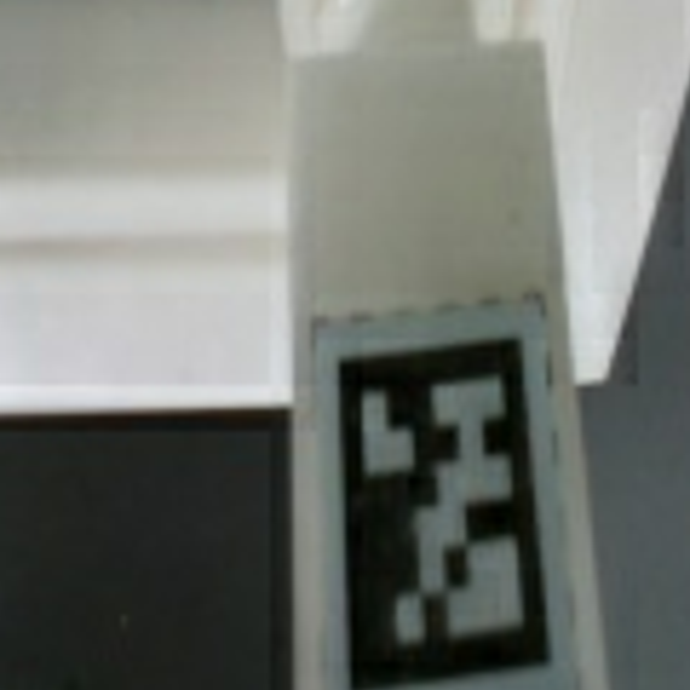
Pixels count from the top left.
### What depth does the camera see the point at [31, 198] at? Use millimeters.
It's roughly 137 mm from the lens.

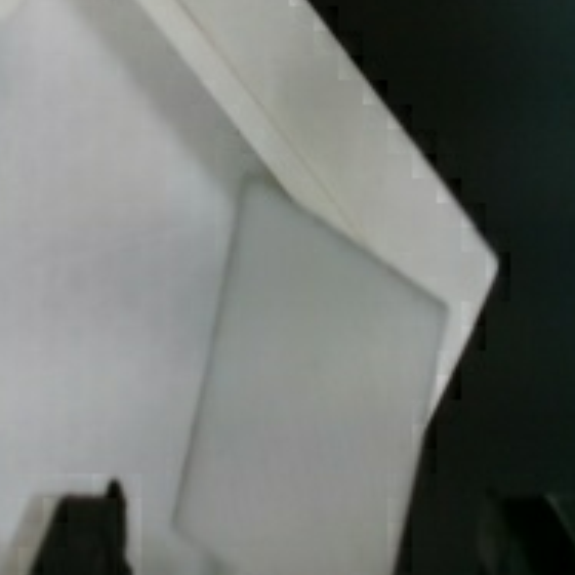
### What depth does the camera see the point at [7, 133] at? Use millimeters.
It's roughly 158 mm from the lens.

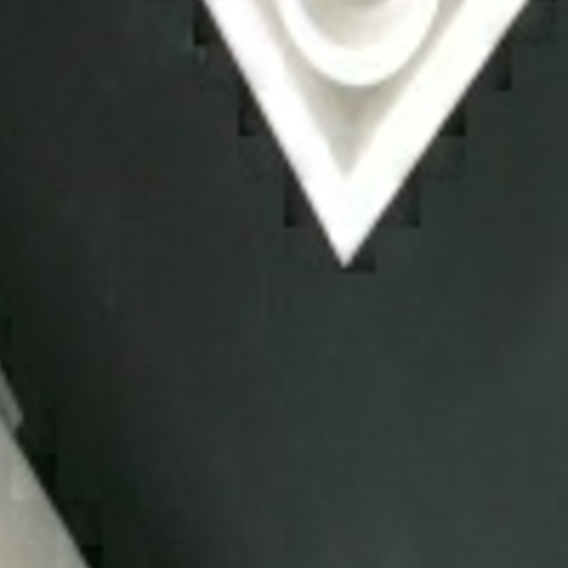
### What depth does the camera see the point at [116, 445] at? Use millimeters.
It's roughly 230 mm from the lens.

